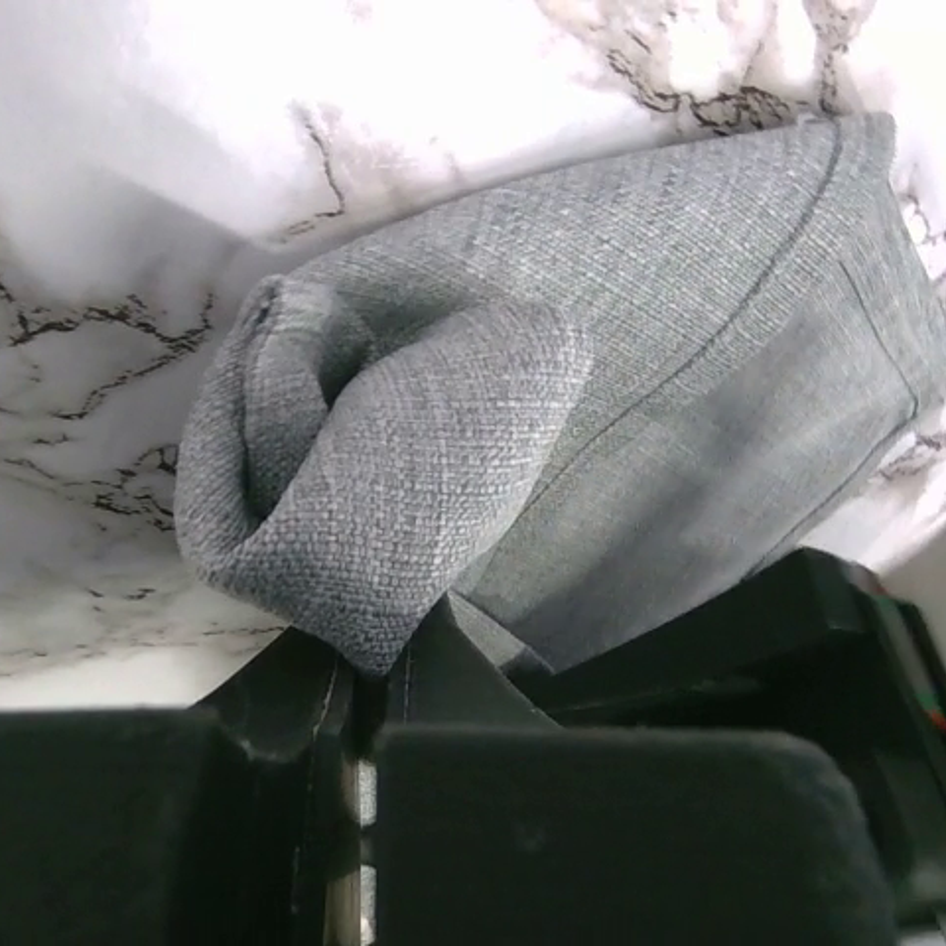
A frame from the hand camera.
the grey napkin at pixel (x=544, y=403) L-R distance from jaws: 2 centimetres right
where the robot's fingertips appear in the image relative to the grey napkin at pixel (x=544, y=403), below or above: below
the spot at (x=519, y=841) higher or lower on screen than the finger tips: lower
